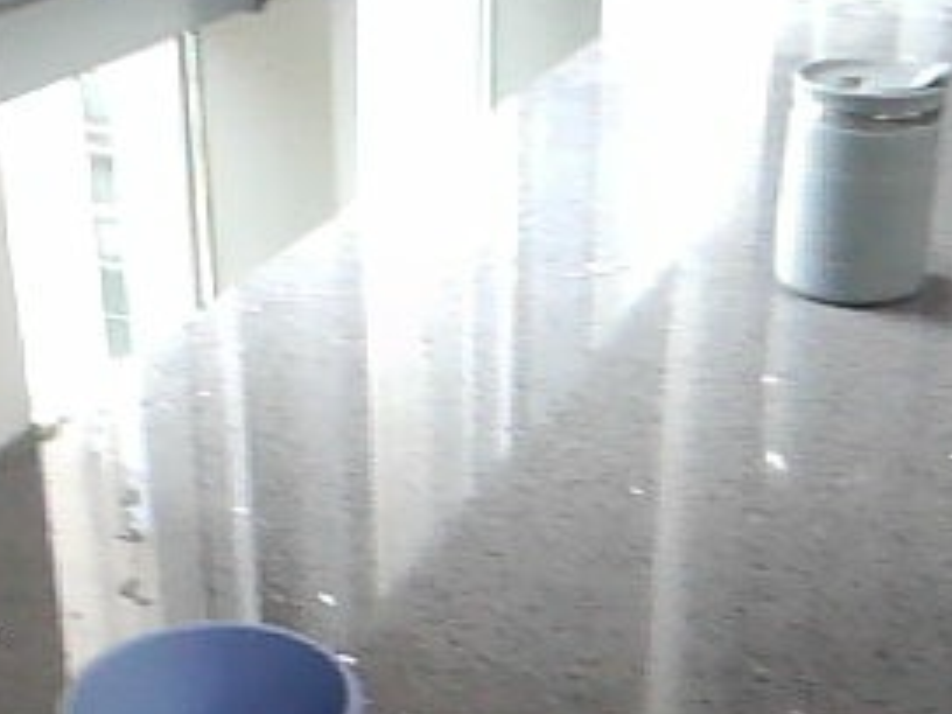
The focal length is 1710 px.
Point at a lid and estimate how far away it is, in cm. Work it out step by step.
Location: (862, 89)
Edge pixels: (799, 89), (946, 89)
Size in the image = 946 - 799 = 147 px
True size ≈ 7.9 cm
Distance from the camera = focal length · true size / size in the image = 1710 · 7.9 / 147 = 91.9 cm
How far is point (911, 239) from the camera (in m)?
0.974
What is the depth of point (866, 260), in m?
0.971
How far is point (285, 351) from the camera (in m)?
0.924
